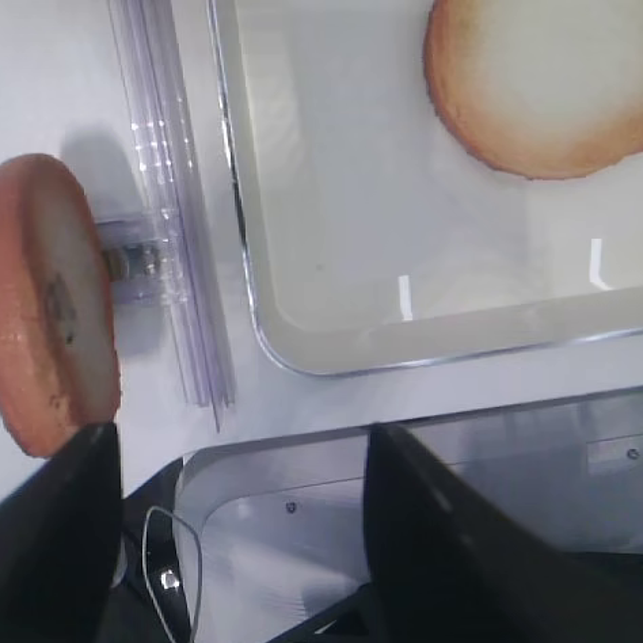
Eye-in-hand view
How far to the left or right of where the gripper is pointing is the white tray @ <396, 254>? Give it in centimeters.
right by 6.4
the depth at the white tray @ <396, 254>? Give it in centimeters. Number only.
26.9
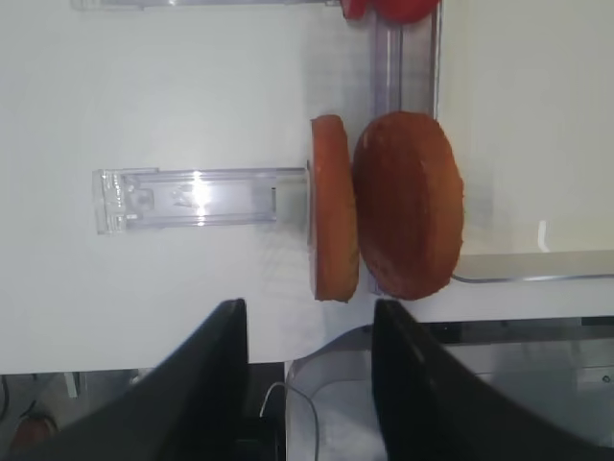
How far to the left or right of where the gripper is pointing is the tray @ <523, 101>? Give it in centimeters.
right by 13.1
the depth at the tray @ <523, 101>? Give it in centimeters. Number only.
28.6
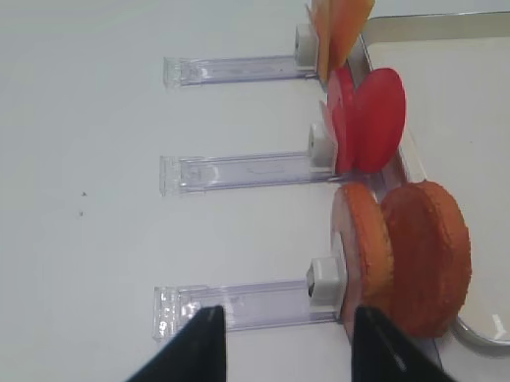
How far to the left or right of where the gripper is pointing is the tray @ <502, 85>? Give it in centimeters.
right by 21.8
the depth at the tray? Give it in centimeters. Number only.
48.2
